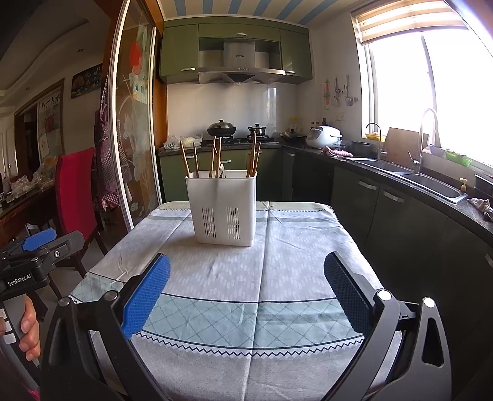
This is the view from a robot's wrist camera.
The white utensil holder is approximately 5.5 inches in width.
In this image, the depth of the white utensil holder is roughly 15.0 inches.
